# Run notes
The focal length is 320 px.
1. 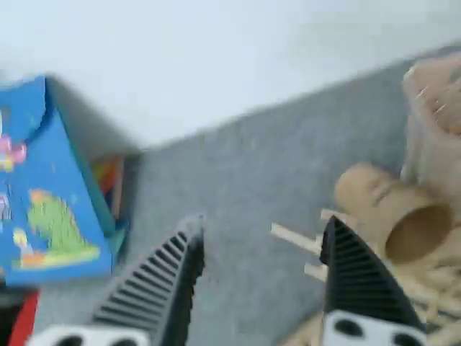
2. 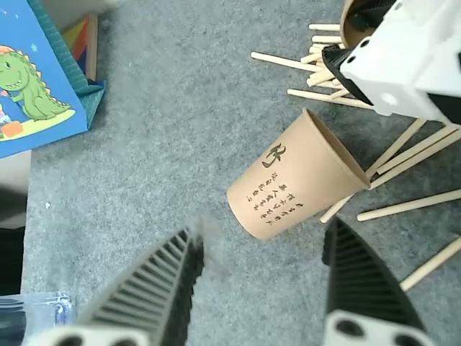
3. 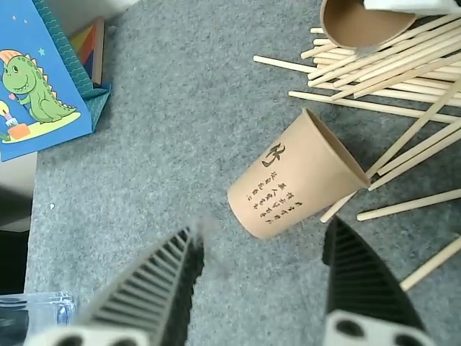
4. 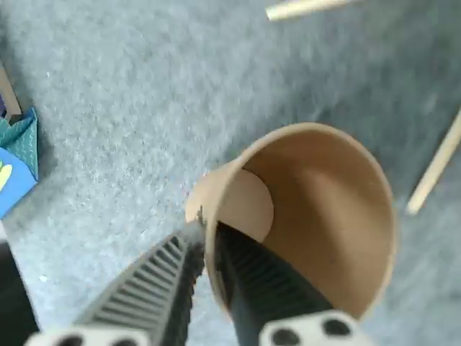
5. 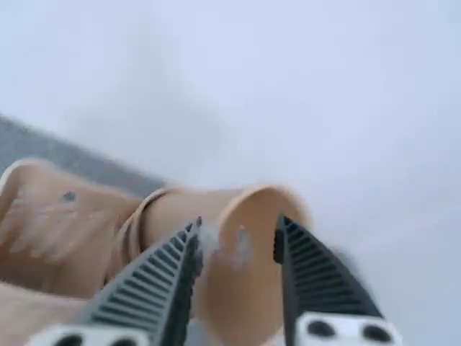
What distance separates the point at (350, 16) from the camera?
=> 307 millimetres
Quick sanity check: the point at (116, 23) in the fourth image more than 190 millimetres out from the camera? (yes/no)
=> Yes
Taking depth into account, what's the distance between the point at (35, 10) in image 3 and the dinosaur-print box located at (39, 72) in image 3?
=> 69 millimetres
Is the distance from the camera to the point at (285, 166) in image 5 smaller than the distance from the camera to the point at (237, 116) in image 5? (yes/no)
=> No
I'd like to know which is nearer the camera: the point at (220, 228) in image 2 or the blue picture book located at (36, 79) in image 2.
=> The point at (220, 228) in image 2
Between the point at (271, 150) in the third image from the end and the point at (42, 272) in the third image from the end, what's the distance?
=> 360 millimetres
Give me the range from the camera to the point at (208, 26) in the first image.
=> 370 millimetres
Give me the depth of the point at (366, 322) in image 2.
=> 75 millimetres
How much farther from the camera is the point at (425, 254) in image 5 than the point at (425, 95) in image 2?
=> 494 millimetres
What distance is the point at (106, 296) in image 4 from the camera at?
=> 88 millimetres
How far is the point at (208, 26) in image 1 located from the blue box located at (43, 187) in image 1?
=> 292 millimetres
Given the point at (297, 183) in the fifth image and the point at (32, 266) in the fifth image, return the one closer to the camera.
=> The point at (32, 266) in the fifth image
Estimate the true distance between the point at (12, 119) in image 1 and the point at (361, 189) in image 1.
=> 417 millimetres
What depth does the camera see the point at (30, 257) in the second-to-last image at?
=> 374 millimetres
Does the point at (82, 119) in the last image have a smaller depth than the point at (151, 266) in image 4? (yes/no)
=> No
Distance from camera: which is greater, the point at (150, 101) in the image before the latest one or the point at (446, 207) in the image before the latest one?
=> The point at (150, 101) in the image before the latest one
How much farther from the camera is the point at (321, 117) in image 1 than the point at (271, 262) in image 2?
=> 159 millimetres
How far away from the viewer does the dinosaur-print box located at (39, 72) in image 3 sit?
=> 401 millimetres
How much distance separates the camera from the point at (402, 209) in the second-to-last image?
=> 165 millimetres
